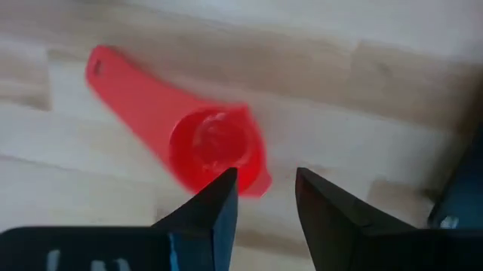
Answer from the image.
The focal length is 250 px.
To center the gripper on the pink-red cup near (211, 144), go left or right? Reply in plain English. I'd say left.
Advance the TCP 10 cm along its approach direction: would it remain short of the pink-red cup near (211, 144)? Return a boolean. false
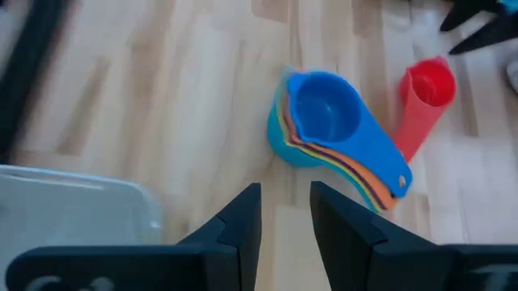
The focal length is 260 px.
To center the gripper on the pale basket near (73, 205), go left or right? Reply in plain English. I'd say left.
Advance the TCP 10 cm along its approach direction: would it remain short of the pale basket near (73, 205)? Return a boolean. false
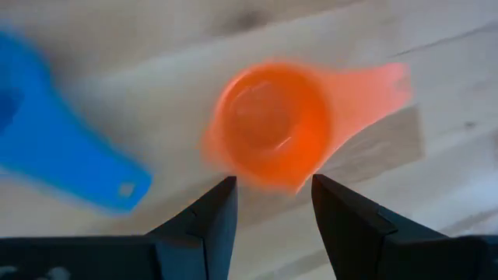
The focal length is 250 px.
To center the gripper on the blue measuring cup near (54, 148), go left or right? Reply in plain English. I'd say left.
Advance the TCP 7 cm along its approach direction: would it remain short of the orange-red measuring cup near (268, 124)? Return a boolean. true
